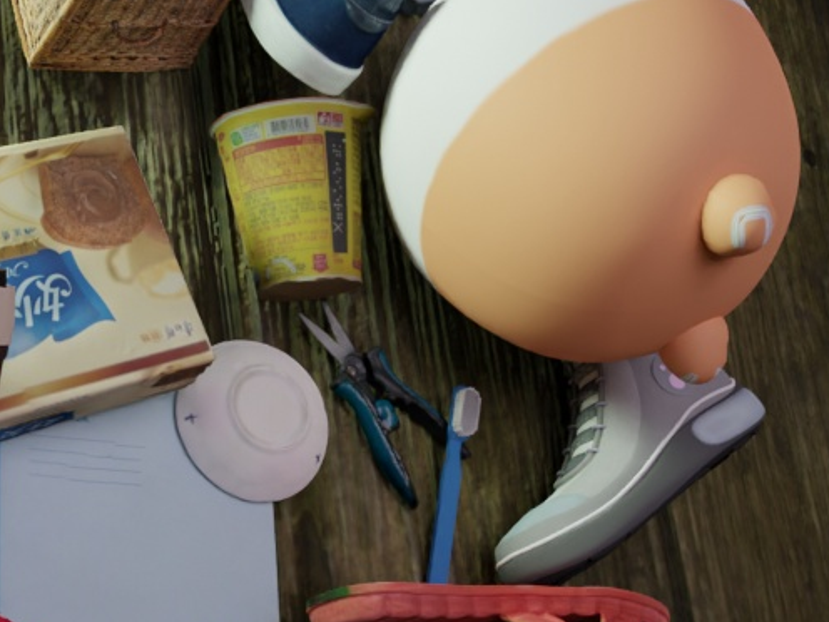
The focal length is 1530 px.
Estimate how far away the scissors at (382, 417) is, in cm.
99.8
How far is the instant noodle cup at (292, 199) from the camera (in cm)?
97.4
